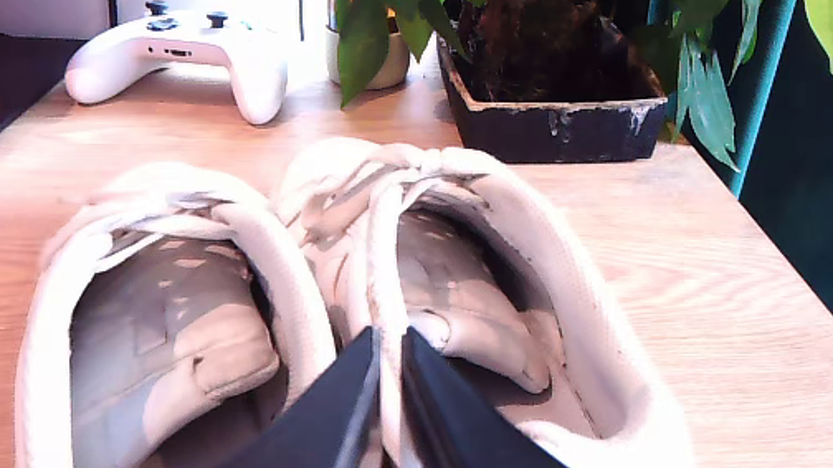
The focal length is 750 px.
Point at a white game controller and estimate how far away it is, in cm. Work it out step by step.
Location: (144, 45)
Opposite edges: (81, 48), (287, 73)
Span in the image = sqrt((287 - 81)^2 + (73 - 48)^2) = 208 px
Actual span: about 14.5 cm
Distance from the camera = focal length * actual span / span in the image = 750 * 14.5 / 208 = 52.3 cm
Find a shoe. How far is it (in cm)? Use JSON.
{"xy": [177, 328], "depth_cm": 22.7}
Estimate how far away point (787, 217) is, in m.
0.64
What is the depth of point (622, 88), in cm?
50.2
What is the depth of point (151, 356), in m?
0.22
